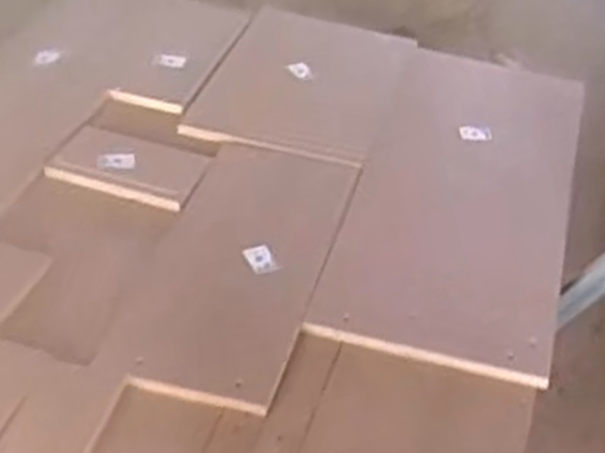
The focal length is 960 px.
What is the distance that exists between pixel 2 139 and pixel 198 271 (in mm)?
502

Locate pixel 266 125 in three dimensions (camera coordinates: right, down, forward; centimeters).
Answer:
(-6.5, -18.8, 187.2)

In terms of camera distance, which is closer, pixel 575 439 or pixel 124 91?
pixel 124 91

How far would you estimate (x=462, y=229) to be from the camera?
1.600m

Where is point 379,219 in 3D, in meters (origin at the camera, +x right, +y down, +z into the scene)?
(0.132, -0.011, 1.630)

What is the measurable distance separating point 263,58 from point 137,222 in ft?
1.842

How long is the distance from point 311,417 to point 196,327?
24.6 cm

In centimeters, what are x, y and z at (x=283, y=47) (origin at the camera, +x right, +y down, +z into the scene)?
(-3.5, -37.4, 208.5)

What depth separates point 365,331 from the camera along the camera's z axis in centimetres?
145.0

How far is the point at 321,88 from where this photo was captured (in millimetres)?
1984

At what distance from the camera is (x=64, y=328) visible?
1.409m

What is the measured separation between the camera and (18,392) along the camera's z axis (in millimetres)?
1320

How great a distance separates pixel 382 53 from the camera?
6.877 feet

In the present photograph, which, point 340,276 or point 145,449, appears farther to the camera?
point 340,276

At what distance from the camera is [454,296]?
1.483m

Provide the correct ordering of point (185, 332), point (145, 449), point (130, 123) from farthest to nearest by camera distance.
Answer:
point (130, 123)
point (185, 332)
point (145, 449)

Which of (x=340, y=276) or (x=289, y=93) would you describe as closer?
(x=340, y=276)

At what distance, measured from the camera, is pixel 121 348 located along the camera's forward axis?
139.3cm

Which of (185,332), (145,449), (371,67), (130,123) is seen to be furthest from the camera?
(371,67)

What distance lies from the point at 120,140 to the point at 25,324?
497 mm

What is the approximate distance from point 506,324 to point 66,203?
755mm

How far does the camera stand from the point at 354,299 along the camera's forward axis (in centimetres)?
148.3

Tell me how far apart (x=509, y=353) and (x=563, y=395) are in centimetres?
82.7
